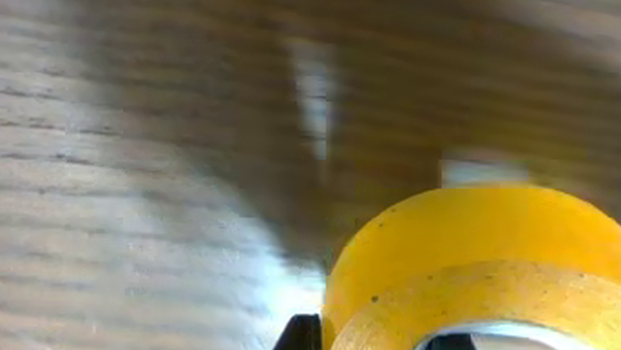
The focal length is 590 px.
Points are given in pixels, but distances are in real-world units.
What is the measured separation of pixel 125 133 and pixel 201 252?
2.6 cm

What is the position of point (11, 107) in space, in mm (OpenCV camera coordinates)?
(-44, -10, 90)

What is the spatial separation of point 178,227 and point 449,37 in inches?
2.15

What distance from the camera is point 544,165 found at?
9.3 centimetres

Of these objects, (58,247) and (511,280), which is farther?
(58,247)

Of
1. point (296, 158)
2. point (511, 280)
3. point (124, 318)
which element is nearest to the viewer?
point (511, 280)

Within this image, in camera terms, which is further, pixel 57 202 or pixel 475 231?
pixel 57 202

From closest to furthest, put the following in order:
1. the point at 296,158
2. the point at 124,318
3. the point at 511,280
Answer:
the point at 511,280
the point at 296,158
the point at 124,318

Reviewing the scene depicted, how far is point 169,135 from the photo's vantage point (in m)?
0.09

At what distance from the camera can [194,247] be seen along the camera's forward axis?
0.10 m

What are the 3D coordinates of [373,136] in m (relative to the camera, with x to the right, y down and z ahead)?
(0.010, -0.006, 0.091)

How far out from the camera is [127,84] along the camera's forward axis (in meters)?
0.09

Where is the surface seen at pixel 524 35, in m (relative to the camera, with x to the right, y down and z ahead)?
(0.031, -0.020, 0.081)

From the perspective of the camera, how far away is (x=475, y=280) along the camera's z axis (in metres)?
0.07

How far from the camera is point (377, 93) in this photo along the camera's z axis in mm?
87

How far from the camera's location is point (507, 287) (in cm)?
7.2

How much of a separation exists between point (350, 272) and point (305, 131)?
0.02 meters

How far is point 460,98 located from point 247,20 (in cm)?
3.3

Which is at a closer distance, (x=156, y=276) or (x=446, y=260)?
(x=446, y=260)

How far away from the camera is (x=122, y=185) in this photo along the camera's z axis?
97 millimetres

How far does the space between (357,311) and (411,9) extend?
0.04 metres

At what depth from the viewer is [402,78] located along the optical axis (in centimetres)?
8.5
